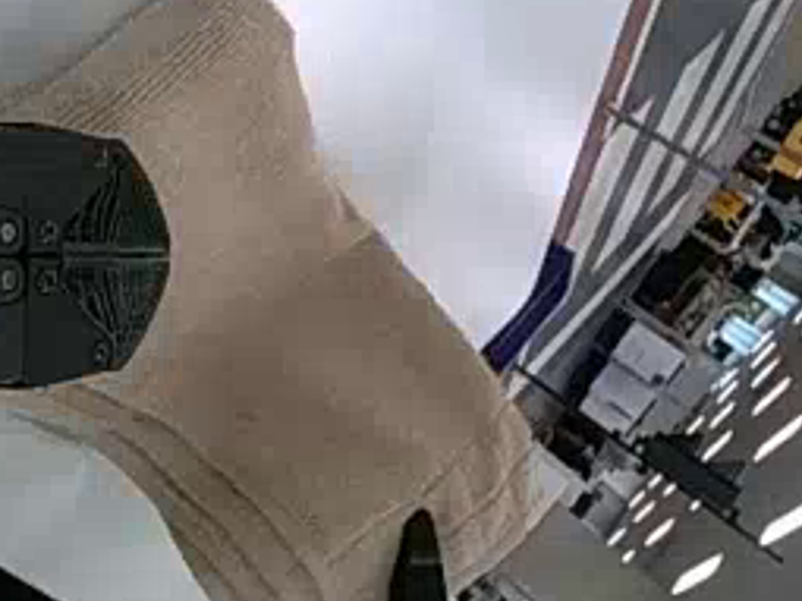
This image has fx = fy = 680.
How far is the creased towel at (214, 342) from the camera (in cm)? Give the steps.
Actual size ≈ 18.0 cm
Opposite edges: (67, 430), (384, 243)
Size in pixels = √((384 - 67)² + (430 - 243)²) = 368 px
Depth = focal length · actual size / size in pixels = 680 · 18.0 / 368 = 33.3 cm
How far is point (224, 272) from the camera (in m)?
0.31
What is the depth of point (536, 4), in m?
0.45
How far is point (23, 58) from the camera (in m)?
0.21
